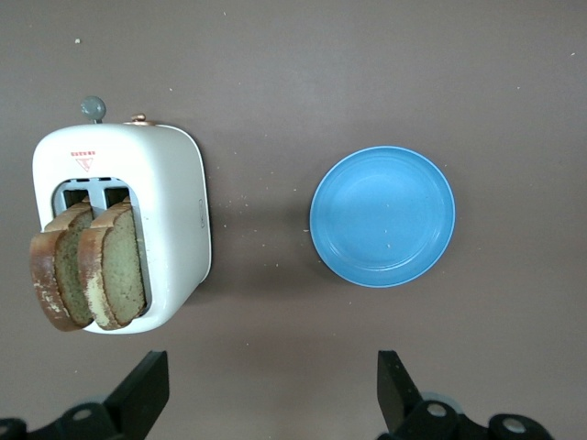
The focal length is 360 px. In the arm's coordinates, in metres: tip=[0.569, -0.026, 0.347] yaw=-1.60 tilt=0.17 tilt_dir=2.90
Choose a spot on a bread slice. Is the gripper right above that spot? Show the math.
Bread slice: at (53, 247)
Spot straight below the gripper: (297, 205)
Offset right in the image ≈ -0.195 m
Offset up in the image ≈ 0.012 m, ignoring height (the point only appears below the landing spot because of the viewpoint)
Image right, in the arm's axes = (cos(yaw), sin(yaw)) = (cos(-1.60), sin(-1.60)) = (-0.029, -1.000)
Image up, in the arm's axes = (-sin(yaw), cos(yaw)) = (1.000, -0.029)
Move = offset right × image right + offset up × image up = -0.195 × (-0.029, -1.000) + 0.012 × (1.000, -0.029) = (0.018, 0.195) m
Target = tip + move = (0.569, -0.026) + (0.018, 0.195) = (0.587, 0.169) m
Length of the move = √(0.018² + 0.195²) = 0.196 m
Lined up (within 0.02 m)? 0.196 ≥ 0.02, so no
